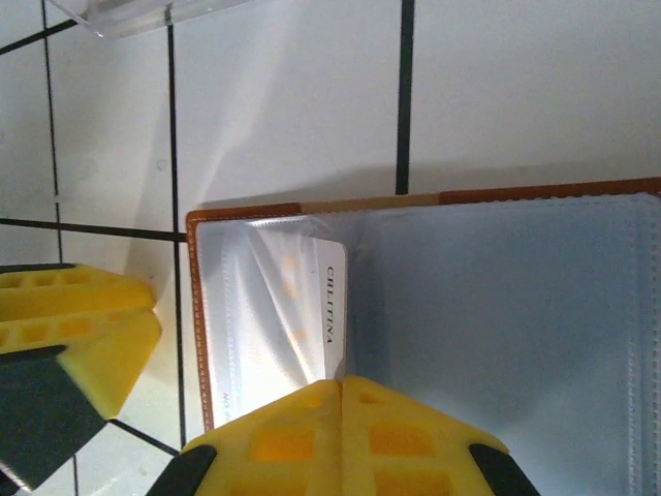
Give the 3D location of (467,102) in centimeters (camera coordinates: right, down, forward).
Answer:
(3.5, -3.8, 10.4)

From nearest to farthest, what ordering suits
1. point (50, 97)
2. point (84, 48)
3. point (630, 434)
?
point (630, 434)
point (84, 48)
point (50, 97)

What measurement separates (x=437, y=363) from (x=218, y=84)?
12.2cm

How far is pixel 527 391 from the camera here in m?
0.101

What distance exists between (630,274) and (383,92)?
7.6cm

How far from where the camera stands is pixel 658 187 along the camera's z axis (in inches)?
3.33

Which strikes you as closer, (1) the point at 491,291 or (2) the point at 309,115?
(1) the point at 491,291

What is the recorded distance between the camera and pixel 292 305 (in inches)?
5.25

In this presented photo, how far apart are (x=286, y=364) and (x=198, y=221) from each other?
66 millimetres

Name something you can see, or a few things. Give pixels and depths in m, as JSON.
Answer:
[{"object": "pale credit card", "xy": [328, 310], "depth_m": 0.101}]

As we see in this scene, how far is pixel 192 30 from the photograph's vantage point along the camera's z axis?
15.3cm

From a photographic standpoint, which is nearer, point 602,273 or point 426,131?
point 602,273

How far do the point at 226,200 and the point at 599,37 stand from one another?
0.394ft

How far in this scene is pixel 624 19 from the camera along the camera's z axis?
86 millimetres

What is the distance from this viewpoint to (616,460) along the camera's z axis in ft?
0.308

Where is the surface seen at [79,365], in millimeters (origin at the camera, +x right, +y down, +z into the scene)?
(-82, 37, 131)

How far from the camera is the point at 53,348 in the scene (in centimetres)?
13.1

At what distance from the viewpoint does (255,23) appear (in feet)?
0.451
